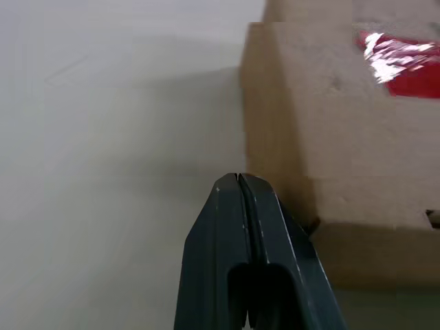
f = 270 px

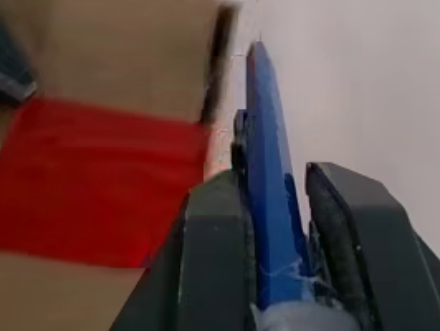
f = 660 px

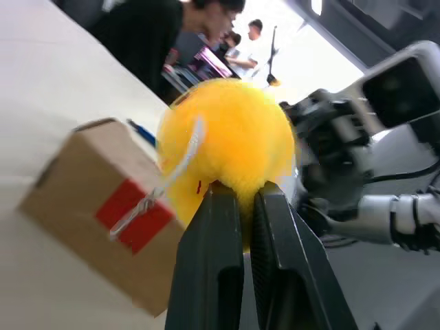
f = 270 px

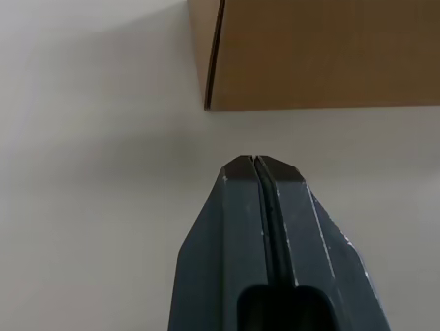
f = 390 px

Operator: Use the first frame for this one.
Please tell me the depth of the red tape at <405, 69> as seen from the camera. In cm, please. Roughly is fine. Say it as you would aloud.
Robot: ten centimetres
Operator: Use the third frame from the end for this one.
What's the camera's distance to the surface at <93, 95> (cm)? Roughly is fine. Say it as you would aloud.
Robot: eighteen centimetres
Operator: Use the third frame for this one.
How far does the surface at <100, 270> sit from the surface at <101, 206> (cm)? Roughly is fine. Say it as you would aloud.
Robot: five centimetres
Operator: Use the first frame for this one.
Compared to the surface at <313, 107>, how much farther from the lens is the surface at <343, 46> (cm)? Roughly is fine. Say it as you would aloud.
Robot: two centimetres
